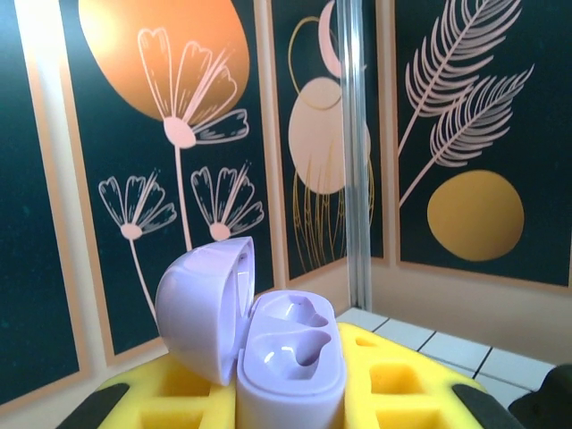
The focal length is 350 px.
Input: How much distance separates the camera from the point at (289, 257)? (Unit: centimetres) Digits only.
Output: 71.8
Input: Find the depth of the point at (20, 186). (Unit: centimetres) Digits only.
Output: 39.0
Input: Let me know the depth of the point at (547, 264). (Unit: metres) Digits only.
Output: 0.621
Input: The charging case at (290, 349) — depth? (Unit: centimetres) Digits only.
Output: 7.4
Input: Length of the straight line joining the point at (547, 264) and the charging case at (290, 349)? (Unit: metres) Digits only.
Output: 0.720
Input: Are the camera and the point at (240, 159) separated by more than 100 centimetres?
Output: no
